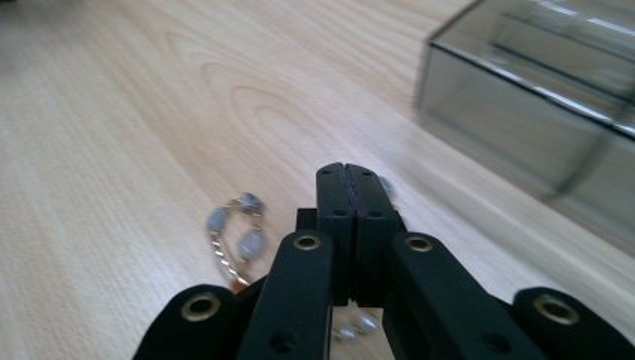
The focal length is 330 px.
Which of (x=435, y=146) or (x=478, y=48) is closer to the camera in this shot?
(x=435, y=146)

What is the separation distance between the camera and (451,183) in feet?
0.427

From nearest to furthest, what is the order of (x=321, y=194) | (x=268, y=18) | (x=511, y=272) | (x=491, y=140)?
(x=321, y=194)
(x=511, y=272)
(x=491, y=140)
(x=268, y=18)

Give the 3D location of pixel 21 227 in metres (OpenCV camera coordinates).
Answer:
(-0.127, 0.020, 0.139)

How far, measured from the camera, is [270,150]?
148mm

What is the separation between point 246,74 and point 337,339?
0.455ft

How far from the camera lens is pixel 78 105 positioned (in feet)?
0.585

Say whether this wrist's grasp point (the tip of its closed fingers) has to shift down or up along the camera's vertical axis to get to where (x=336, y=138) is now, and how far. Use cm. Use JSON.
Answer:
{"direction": "up", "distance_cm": 2.5}

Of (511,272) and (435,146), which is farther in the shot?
(435,146)

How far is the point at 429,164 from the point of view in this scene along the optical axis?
0.446 ft

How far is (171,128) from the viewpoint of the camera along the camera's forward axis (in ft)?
0.531

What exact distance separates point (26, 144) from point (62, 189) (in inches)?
1.70

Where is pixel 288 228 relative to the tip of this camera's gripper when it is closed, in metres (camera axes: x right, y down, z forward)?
(-0.020, 0.012, 0.014)

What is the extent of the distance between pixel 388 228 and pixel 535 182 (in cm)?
8.6

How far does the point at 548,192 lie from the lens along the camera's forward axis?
0.124 meters

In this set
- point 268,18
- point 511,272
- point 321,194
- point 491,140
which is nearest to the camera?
point 321,194

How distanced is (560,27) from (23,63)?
31.4 cm

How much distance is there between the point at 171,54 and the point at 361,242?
6.96 inches

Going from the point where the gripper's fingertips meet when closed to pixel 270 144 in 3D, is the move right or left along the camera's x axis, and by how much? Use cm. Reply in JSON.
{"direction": "left", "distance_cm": 3.0}

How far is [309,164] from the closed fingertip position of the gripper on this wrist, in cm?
3.5

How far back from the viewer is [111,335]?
0.367 feet

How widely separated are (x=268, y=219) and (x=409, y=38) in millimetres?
128

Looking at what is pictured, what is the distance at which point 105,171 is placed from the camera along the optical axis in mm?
151

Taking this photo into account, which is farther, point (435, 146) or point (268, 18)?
point (268, 18)

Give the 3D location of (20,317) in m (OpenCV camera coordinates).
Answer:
(-0.108, 0.050, 0.118)

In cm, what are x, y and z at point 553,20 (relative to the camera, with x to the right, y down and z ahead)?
(12.3, -8.3, 16.8)

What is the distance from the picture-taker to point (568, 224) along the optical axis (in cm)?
11.7
